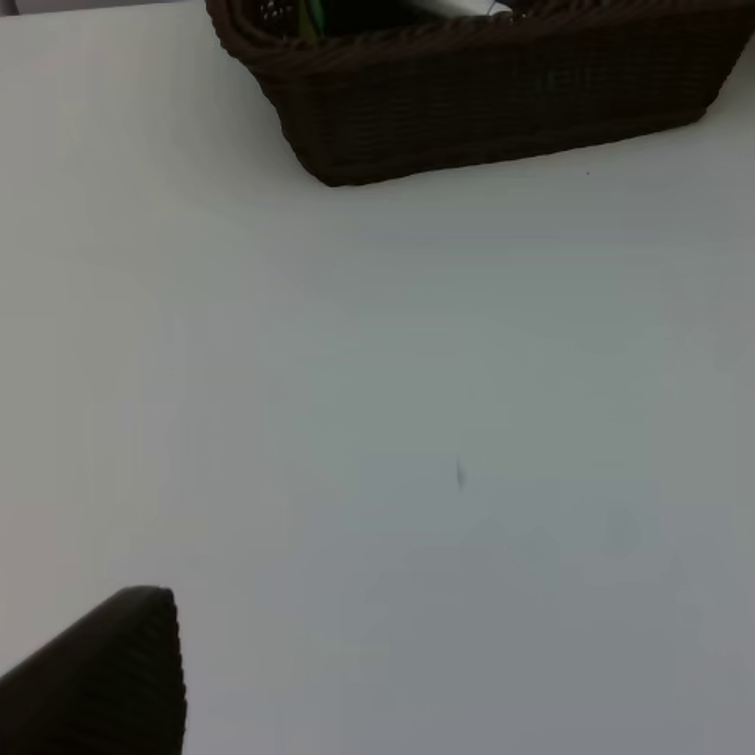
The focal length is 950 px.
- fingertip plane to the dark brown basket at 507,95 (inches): 16
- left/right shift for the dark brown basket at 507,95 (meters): right 0.02
